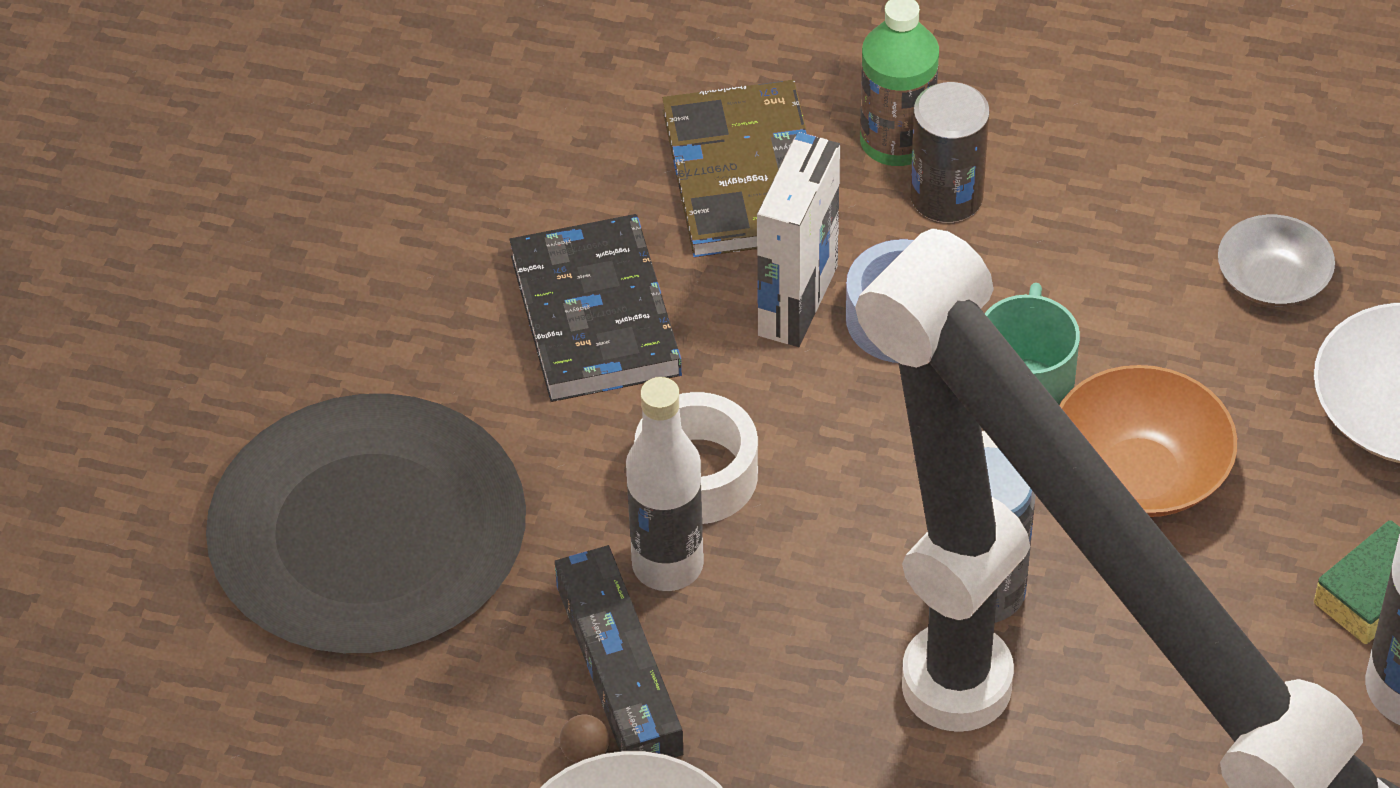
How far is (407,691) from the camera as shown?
2833 mm

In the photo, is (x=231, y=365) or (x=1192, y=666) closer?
(x=1192, y=666)

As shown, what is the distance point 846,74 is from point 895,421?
409 millimetres

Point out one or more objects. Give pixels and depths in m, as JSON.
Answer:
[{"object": "bottle", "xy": [664, 494], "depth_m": 2.782}]

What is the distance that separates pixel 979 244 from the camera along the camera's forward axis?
311.3 cm

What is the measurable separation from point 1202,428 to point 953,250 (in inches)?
22.21

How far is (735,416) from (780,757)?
0.31 meters

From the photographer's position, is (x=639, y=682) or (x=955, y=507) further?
(x=639, y=682)

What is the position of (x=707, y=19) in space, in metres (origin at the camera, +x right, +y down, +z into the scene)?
(0.007, -0.355, 3.290)

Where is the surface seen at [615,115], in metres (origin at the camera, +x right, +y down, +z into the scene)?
(-0.078, -0.258, 3.217)

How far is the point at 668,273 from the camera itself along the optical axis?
122.03 inches

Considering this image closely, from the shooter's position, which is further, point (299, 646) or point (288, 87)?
point (288, 87)

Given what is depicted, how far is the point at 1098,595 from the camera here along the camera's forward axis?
9.443 ft

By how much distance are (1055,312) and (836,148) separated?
0.766 ft

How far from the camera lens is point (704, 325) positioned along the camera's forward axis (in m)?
3.06

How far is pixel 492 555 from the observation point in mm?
2899

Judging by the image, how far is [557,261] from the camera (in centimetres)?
307.8

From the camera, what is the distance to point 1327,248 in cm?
306.5
